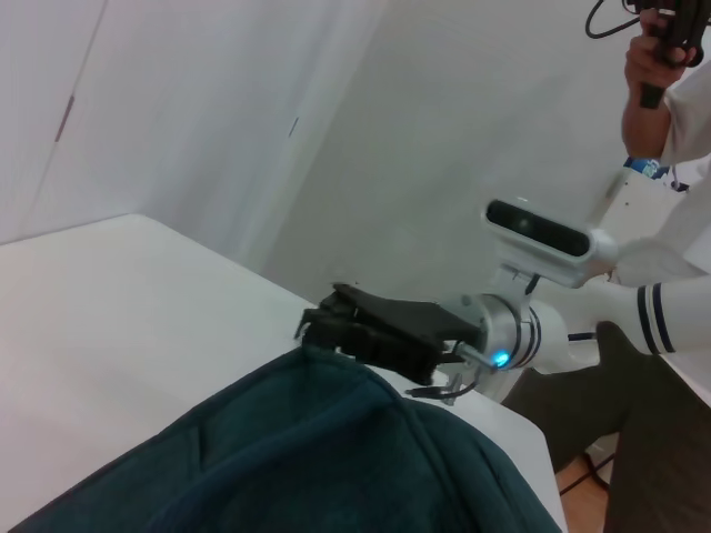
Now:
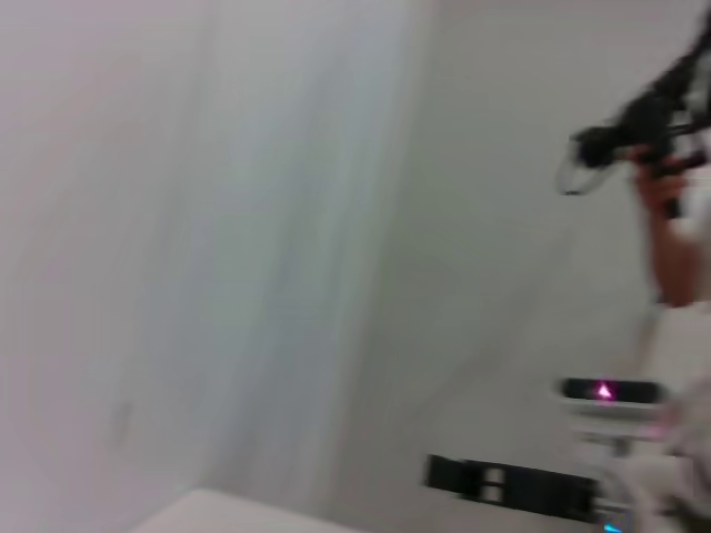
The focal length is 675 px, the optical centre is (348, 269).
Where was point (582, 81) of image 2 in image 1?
out of view
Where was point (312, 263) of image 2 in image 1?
[314, 20]
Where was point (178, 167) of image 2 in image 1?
out of view
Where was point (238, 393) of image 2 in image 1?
[206, 134]
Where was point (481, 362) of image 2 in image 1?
[451, 181]
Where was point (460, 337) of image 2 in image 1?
[439, 150]
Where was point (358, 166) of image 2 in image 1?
out of view
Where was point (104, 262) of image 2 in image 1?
out of view
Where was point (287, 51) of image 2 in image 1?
out of view
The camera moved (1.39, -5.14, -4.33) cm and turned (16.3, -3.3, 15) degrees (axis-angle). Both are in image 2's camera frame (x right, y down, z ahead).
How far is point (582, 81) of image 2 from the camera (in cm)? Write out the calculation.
Match in image 1: out of view, so can't triangulate
Estimated depth ≈ 165.3 cm
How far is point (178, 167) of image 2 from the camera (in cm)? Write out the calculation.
Match in image 1: out of view, so can't triangulate
Estimated depth ≈ 68.0 cm
